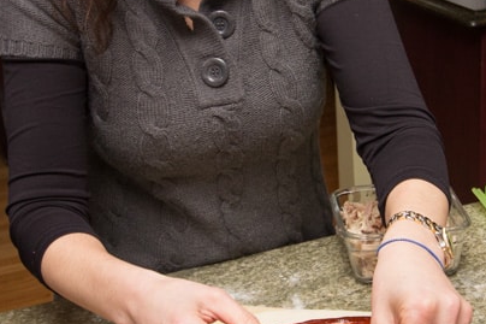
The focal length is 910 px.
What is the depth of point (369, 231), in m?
1.054
